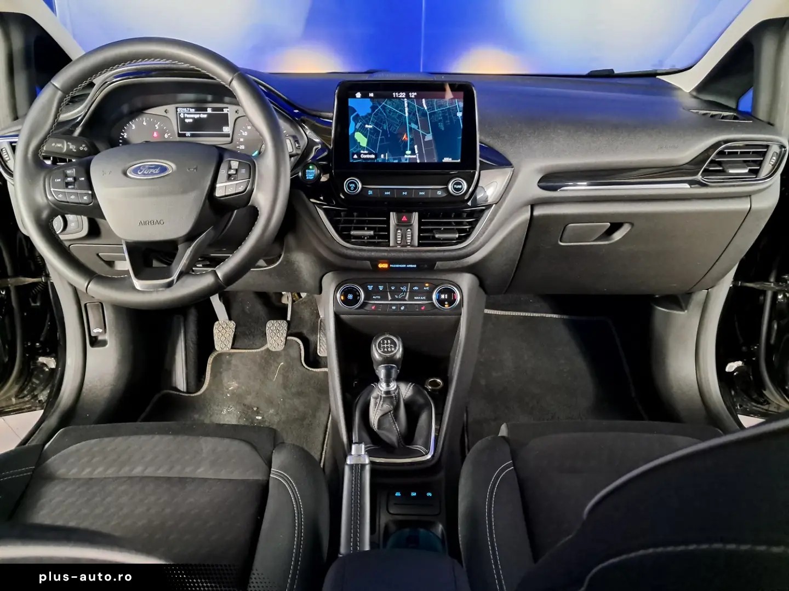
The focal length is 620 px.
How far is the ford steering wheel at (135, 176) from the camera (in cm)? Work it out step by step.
Edges: (13, 172), (289, 172)
True size ~ 38.5 cm
Size in pixels = 289 - 13 = 276 px
Distance = focal length * true size / size in pixels = 620 * 38.5 / 276 = 86.5 cm
